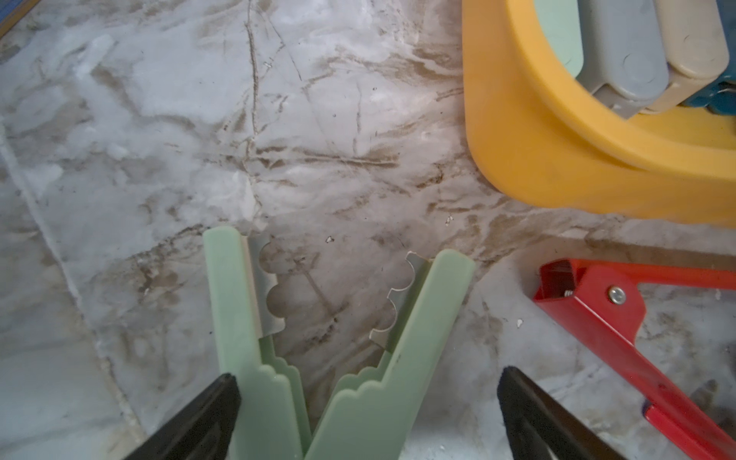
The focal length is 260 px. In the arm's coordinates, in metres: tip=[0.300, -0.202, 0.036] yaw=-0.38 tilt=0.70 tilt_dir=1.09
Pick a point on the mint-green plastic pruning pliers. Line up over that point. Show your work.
Mint-green plastic pruning pliers: pixel (422, 314)
Spot straight below the gripper: (363, 382)
Error right in the image: about 0.023 m
Error up in the image: about 0.023 m
Image right, in the arm's axes = (cos(yaw), sin(yaw)) = (cos(-0.38), sin(-0.38)) = (0.929, -0.371)
Image up, in the arm's axes = (-sin(yaw), cos(yaw)) = (0.371, 0.929)
Move = error right * image right + error up * image up = 0.023 * (0.929, -0.371) + 0.023 * (0.371, 0.929) = (0.030, 0.013) m
New position = tip + move = (0.300, -0.202) + (0.030, 0.013) = (0.330, -0.189) m
Distance to move = sqrt(0.030^2 + 0.013^2) = 0.033 m
Lined up before the move (within 0.02 m)? 0.033 >= 0.02, so no
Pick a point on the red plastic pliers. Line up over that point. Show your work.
Red plastic pliers: pixel (589, 295)
Spot straight below the gripper: (363, 382)
Error right in the image: about 0.093 m
Error up in the image: about 0.029 m
Image right, in the arm's axes = (cos(yaw), sin(yaw)) = (cos(-0.38), sin(-0.38)) = (0.929, -0.371)
Image up, in the arm's axes = (-sin(yaw), cos(yaw)) = (0.371, 0.929)
Move = error right * image right + error up * image up = 0.093 * (0.929, -0.371) + 0.029 * (0.371, 0.929) = (0.097, -0.008) m
New position = tip + move = (0.300, -0.202) + (0.097, -0.008) = (0.397, -0.210) m
Distance to move = sqrt(0.097^2 + (-0.008)^2) = 0.097 m
Lined up before the move (within 0.02 m)? 0.097 >= 0.02, so no
